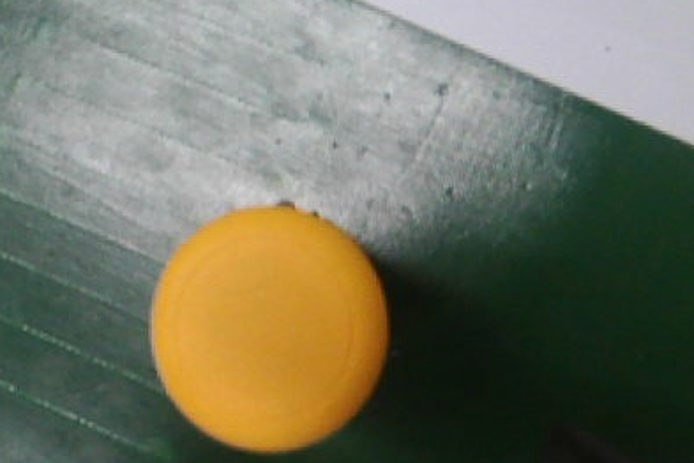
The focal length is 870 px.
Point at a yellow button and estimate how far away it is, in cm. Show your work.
Position in the image: (267, 304)
Opposite edges: (270, 207), (270, 451)
Size in the image = 451 - 207 = 244 px
True size: about 4.1 cm
Distance from the camera = focal length * true size / size in the image = 870 * 4.1 / 244 = 14.6 cm
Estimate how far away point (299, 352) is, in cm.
14.2
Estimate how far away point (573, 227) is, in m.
0.199
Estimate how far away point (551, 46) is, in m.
0.269
